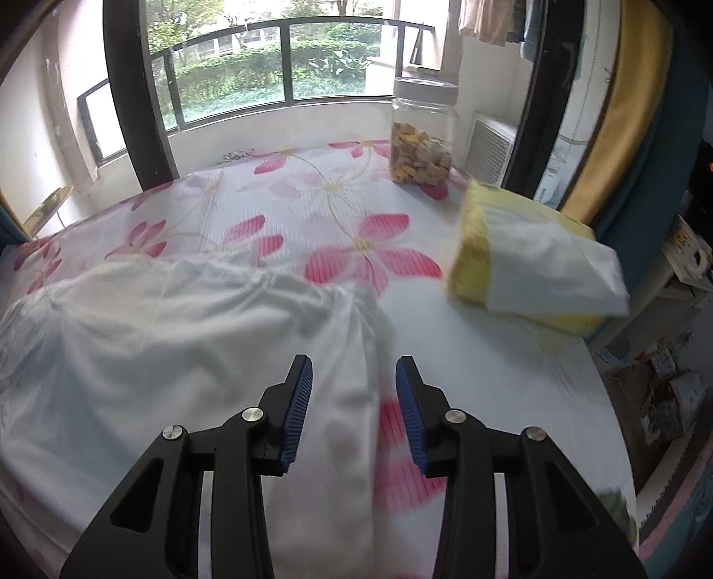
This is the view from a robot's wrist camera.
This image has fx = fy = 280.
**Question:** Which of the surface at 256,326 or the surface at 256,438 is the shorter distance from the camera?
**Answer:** surface at 256,438

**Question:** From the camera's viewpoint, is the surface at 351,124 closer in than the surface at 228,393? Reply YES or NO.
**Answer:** NO

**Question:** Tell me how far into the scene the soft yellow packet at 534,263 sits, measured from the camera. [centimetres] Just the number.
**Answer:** 12.8

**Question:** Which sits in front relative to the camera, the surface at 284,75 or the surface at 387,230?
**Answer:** surface at 387,230

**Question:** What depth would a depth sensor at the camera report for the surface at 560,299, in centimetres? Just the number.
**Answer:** 12.4

